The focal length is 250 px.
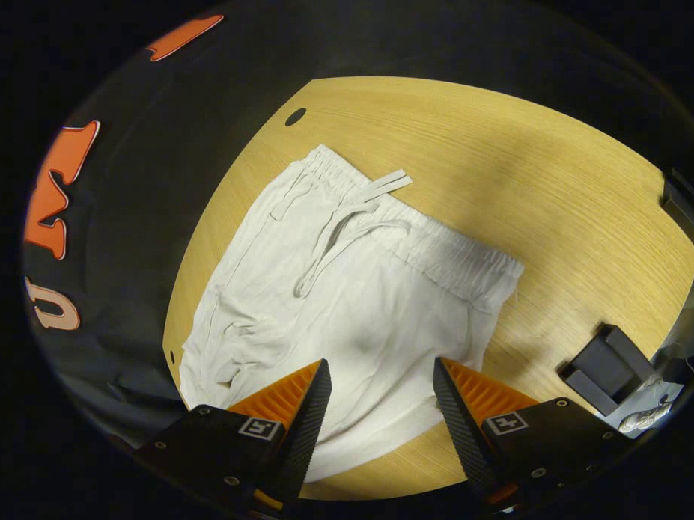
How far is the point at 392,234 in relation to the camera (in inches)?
7.64

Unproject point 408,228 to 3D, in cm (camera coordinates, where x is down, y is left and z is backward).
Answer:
(-2.9, -4.9, -18.7)

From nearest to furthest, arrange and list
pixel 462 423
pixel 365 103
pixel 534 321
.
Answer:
pixel 462 423
pixel 534 321
pixel 365 103

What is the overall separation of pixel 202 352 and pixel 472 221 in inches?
20.68

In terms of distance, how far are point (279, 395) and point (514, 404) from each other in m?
0.11

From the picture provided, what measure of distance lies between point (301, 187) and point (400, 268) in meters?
0.18

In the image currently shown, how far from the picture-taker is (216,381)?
0.30 meters

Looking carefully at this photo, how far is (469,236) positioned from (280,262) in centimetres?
21.1

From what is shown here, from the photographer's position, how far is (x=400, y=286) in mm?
177

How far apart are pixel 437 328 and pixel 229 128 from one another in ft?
1.93

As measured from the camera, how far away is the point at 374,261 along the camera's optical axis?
19.5 centimetres

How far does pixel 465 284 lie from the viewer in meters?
0.15

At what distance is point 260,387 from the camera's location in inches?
9.84

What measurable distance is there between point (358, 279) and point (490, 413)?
0.15 meters

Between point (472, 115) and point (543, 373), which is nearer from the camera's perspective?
point (543, 373)

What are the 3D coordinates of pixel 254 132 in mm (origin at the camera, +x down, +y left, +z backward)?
(-356, 240, -486)

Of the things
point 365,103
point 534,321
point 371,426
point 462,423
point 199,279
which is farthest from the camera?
point 199,279

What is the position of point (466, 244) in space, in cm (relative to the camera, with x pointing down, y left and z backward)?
(-1.3, -8.6, -15.7)

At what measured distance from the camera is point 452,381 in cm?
10.1

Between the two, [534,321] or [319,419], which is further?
[534,321]

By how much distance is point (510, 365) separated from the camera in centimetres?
12.5

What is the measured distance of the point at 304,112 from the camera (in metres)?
0.38

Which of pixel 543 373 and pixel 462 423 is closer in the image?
pixel 462 423
